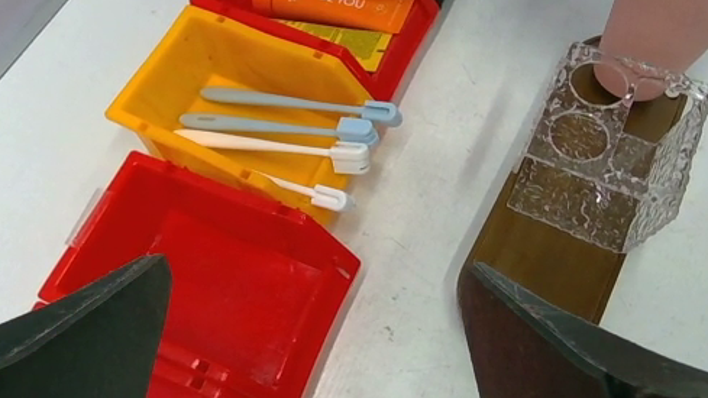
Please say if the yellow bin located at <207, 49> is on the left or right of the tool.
Left.

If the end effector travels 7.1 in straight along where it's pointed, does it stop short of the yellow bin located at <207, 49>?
Yes.

